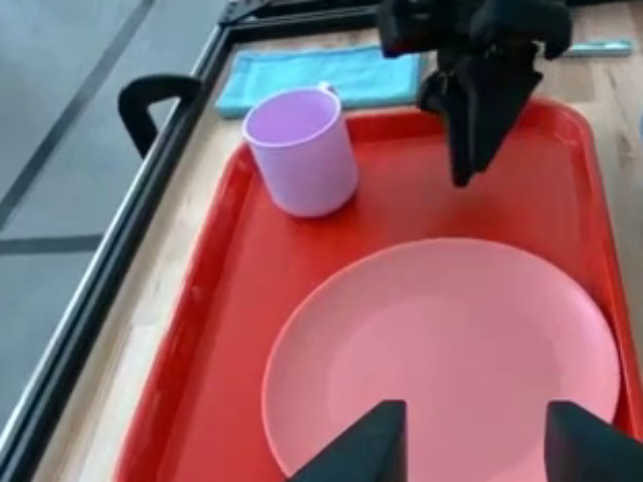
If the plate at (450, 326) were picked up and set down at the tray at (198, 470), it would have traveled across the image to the left.
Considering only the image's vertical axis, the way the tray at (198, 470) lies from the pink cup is down.
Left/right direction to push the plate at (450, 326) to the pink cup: left.
